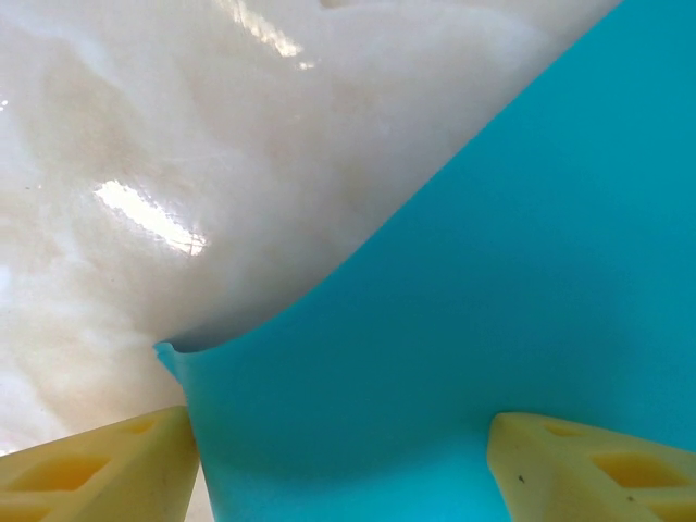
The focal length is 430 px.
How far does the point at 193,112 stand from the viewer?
0.236 ft

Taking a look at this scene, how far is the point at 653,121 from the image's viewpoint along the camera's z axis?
0.218 feet

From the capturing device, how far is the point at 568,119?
0.221 ft

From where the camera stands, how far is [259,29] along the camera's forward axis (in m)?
0.067

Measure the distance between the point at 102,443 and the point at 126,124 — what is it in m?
0.056

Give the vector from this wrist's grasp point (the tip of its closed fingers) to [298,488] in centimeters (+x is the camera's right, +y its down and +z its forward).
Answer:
(-1.2, 1.3, -0.1)

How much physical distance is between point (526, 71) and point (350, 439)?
75 millimetres

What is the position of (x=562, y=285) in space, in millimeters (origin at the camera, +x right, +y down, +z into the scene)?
(39, 4, 77)

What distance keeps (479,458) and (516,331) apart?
3.0cm

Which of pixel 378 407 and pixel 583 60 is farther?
pixel 378 407

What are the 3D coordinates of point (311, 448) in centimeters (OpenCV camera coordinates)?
(-0.8, 3.9, 9.0)

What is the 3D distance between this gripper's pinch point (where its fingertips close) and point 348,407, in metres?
0.010

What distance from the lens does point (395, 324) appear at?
81mm

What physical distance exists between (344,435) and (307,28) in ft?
0.249

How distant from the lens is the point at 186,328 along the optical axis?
86mm

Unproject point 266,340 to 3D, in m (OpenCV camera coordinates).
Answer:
(-0.016, 0.014, 0.082)

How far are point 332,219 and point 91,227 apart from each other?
0.151 ft

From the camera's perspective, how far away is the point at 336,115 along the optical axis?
70 millimetres

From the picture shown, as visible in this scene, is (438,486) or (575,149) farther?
(438,486)

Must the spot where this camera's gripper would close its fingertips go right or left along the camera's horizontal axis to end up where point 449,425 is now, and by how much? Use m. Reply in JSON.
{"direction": "right", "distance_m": 0.020}

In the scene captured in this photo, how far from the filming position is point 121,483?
65 millimetres

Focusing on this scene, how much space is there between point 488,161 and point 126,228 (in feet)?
0.218

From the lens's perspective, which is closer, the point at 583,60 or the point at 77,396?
the point at 583,60

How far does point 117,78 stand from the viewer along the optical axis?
0.071m
